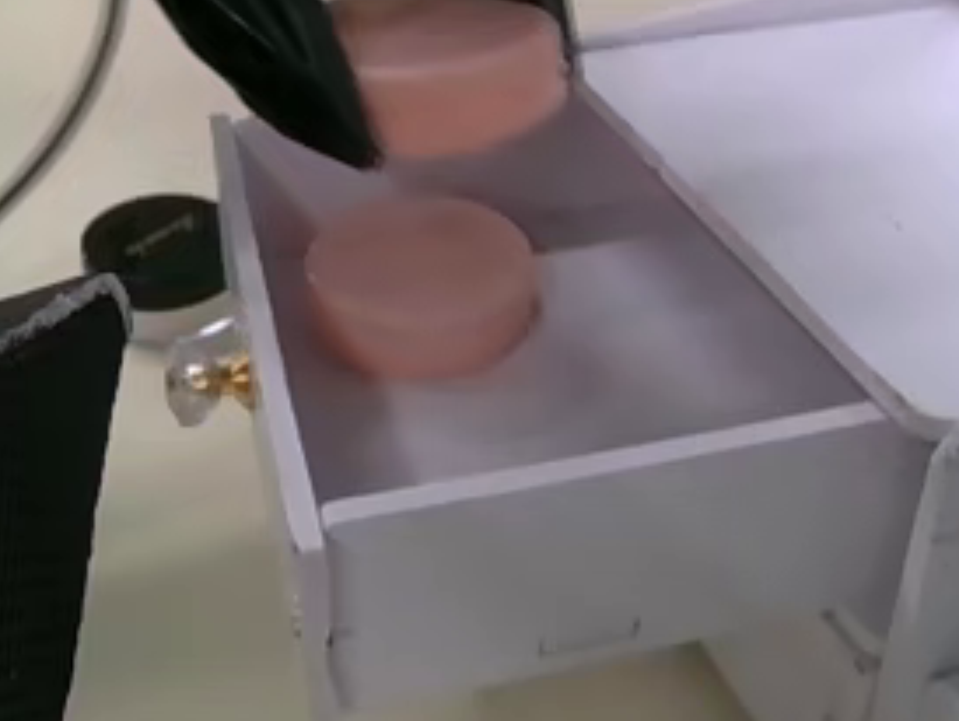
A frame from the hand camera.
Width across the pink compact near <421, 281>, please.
4.8 cm
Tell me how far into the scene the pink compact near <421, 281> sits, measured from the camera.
29.5 cm
